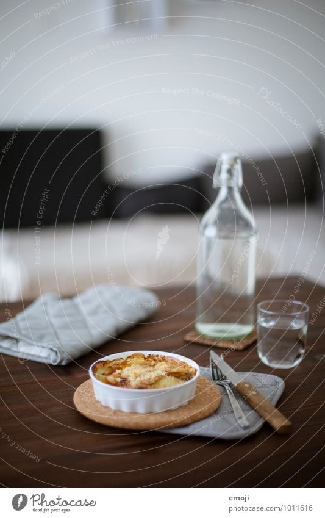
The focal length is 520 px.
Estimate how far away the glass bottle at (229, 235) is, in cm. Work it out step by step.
Edges: (230, 154), (224, 338)
Real size ≈ 27.4 cm
Apparent size = sqrt((230 - 224)^2 + (338 - 154)^2) = 184 px
Depth = focal length * real size / apparent size = 520 * 27.4 / 184 = 77.4 cm
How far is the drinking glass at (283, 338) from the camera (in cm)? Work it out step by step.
Edges: (283, 299), (283, 369)
Real size ≈ 8.9 cm
Apparent size = 369 - 299 = 70 px
Depth = focal length * real size / apparent size = 520 * 8.9 / 70 = 66.1 cm
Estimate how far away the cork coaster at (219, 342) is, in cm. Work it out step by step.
Edges: (184, 340), (256, 337)
Real size ≈ 10.1 cm
Apparent size = sqrt((256 - 184)^2 + (340 - 337)^2) = 72 px
Depth = focal length * real size / apparent size = 520 * 10.1 / 72 = 72.9 cm
